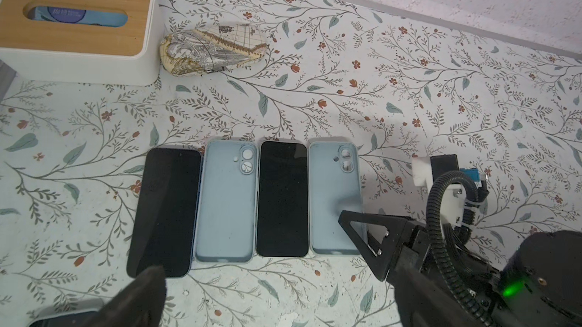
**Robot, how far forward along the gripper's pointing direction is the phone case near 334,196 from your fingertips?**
22.4 cm

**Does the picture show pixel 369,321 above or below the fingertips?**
Below

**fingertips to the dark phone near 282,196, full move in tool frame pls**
0.6 cm to the right, 12.9 cm down, 21.0 cm forward

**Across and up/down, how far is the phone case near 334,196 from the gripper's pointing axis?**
8.1 cm to the right, 14.2 cm down

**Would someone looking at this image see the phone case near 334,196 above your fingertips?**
Yep

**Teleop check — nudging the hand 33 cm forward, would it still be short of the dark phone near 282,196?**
Nope

